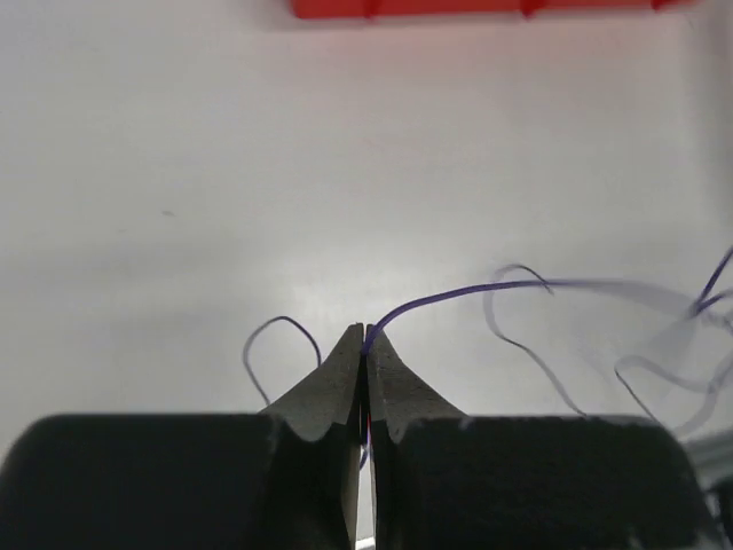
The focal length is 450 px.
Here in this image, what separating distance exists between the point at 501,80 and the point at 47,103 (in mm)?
353

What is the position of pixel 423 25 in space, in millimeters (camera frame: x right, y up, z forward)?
(57, 217, 369)

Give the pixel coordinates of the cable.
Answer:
[481,288]

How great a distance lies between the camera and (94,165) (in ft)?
1.05

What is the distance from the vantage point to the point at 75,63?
0.32m

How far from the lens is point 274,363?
1.130 ft

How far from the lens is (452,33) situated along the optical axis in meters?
0.38

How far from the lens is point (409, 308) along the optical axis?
36.6 centimetres

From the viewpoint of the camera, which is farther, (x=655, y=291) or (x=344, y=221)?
(x=655, y=291)

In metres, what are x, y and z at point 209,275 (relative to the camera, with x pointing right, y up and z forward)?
(-0.109, 0.007, 0.335)

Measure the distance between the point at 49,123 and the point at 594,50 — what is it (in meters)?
0.46

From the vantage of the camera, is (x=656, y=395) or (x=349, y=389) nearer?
(x=349, y=389)

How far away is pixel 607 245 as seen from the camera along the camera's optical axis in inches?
16.01

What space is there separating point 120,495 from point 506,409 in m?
0.40

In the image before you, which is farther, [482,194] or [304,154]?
[482,194]

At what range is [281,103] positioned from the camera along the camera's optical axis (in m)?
0.35

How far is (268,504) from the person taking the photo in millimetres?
31

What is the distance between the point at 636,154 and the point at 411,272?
9.94 inches
